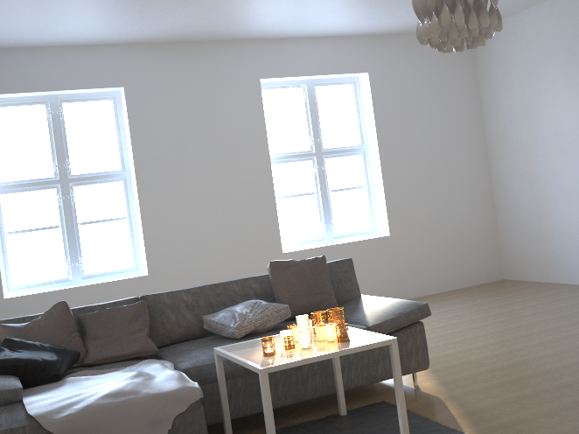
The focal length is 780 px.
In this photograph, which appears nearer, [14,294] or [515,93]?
[14,294]

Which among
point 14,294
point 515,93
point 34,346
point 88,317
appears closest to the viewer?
point 34,346

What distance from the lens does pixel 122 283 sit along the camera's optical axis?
23.1ft

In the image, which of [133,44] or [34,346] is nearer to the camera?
[34,346]

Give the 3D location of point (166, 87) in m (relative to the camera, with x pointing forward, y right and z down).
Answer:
(7.22, -1.13, -1.19)

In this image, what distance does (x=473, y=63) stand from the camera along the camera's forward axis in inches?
334

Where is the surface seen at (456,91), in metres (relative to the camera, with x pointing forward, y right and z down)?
(8.40, 1.83, -1.38)

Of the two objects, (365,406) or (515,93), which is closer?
(365,406)

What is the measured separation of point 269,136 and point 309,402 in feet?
12.3

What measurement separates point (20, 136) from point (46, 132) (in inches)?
8.7

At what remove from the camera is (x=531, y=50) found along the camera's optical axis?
7626 millimetres

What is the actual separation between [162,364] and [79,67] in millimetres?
3745

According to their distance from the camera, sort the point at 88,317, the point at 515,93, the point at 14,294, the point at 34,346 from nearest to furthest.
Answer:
the point at 34,346, the point at 88,317, the point at 14,294, the point at 515,93

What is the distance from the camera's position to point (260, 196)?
7527 millimetres

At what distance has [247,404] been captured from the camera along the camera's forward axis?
417 cm

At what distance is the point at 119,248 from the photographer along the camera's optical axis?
23.9 feet

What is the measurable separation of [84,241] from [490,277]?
430cm

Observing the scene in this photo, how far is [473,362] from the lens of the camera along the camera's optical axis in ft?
16.4

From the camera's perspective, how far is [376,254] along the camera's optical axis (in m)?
7.97

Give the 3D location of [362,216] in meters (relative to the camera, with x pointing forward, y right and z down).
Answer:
(8.21, 0.78, -0.01)

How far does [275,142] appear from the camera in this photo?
7.87 m

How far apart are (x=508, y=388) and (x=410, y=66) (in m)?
4.66

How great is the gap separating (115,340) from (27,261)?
2786 mm
